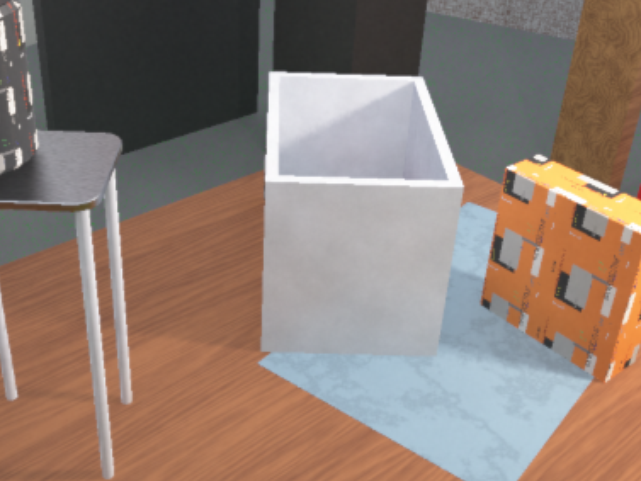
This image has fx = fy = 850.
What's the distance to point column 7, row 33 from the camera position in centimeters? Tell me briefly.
That's 61.8 cm.

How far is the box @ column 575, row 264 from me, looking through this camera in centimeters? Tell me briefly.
About 93.7 cm.

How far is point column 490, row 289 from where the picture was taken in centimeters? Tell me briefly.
104.8 cm from the camera.

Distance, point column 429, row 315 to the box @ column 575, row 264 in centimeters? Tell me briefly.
It's about 16.7 cm.

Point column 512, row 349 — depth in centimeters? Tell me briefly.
Its depth is about 100.1 cm.

